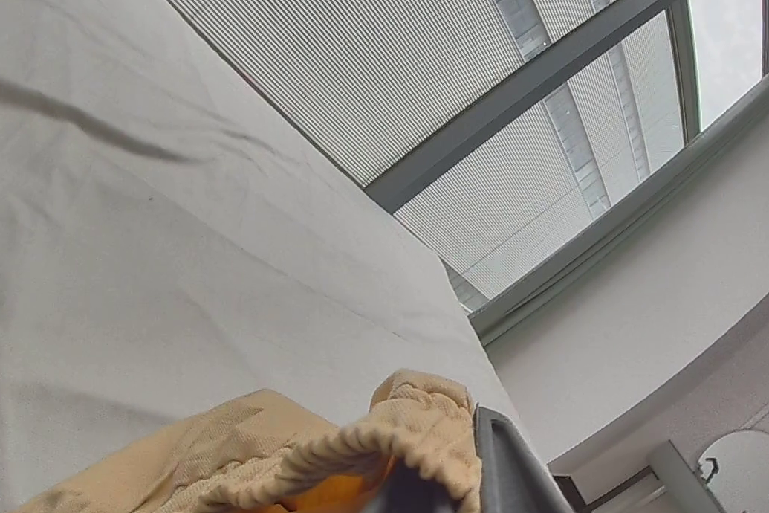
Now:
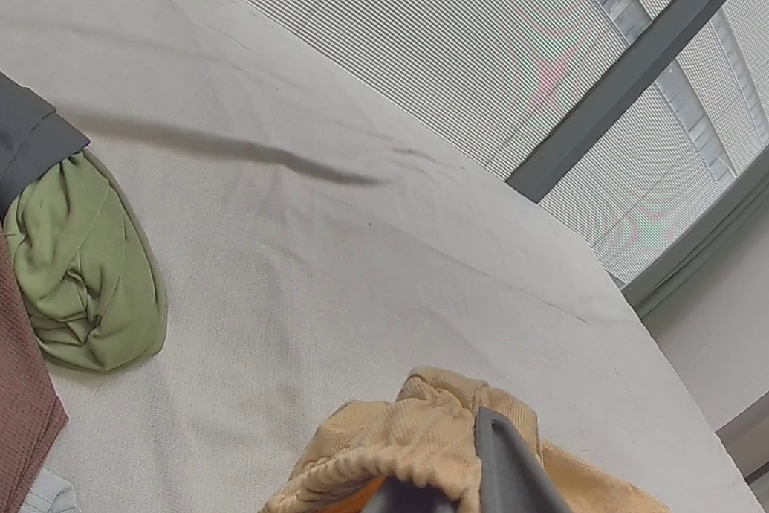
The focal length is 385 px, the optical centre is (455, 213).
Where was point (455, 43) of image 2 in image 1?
[329, 37]
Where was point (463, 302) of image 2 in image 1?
[237, 296]
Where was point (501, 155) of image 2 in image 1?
[366, 159]
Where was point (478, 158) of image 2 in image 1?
[339, 159]
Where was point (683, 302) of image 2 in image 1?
[531, 330]
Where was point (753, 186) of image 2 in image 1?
[614, 227]
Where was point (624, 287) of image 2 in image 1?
[474, 309]
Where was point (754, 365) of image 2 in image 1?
[597, 396]
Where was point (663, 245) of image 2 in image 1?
[520, 272]
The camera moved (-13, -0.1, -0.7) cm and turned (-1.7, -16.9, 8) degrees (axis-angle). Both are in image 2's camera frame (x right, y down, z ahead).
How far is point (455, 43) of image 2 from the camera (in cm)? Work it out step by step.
Match in image 1: (329, 37)
Lens distortion: too large to triangulate
Depth ≈ 117.0 cm
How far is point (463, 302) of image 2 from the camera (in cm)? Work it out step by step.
Match in image 1: (237, 296)
Lens distortion: too large to triangulate
Depth ≈ 51.4 cm
